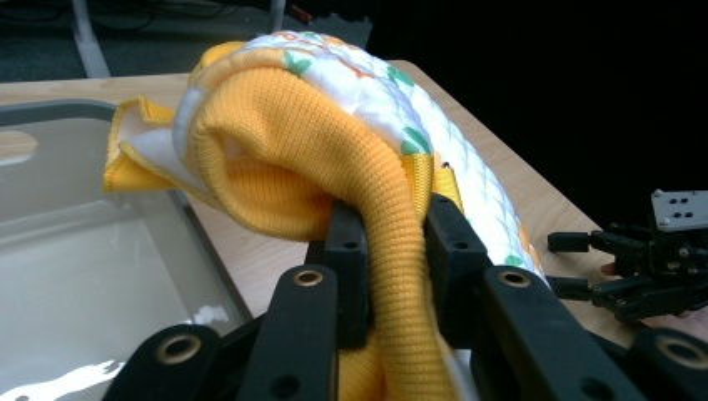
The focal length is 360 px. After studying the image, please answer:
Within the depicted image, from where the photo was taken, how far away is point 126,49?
4.605ft

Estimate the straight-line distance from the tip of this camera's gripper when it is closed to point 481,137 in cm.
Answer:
46.9

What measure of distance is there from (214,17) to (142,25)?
1.186 ft

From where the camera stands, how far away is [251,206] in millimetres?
94

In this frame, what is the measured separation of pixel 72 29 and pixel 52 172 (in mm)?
1415

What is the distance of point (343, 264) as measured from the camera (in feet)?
0.242

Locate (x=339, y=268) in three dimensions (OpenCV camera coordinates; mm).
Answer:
(-3, 14, 74)

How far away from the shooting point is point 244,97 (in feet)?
0.268

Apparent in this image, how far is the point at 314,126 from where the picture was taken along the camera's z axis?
8.4cm

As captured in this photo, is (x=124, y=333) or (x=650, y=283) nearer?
(x=124, y=333)

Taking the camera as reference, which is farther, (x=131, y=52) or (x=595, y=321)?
(x=131, y=52)

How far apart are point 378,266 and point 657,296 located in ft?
1.131

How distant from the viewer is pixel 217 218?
302 millimetres

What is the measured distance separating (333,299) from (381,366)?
2.6 cm

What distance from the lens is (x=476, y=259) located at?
7.3 centimetres

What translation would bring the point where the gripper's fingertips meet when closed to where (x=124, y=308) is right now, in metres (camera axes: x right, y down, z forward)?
(-0.151, 0.059, 0.108)

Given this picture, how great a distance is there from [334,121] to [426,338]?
51mm

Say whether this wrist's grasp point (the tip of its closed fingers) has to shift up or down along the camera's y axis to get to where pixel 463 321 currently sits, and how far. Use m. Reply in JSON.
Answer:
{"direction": "down", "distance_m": 0.018}

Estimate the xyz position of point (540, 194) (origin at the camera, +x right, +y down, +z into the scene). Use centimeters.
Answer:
(25.0, -0.8, 48.5)

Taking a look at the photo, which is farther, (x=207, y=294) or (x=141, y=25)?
(x=141, y=25)

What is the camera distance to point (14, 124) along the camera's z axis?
20.3 centimetres

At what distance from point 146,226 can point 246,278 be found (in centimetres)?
8.0

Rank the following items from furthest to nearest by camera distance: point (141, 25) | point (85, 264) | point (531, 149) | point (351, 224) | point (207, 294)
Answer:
point (141, 25) > point (531, 149) > point (85, 264) > point (207, 294) > point (351, 224)

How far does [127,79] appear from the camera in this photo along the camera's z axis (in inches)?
14.75

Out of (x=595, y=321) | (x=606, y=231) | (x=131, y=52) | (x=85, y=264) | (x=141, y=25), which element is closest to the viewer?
(x=85, y=264)

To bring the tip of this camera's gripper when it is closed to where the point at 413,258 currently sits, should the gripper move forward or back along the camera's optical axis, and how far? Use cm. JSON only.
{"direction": "back", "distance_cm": 3.3}

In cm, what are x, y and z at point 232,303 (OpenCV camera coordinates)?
(-5.8, 4.9, 17.3)
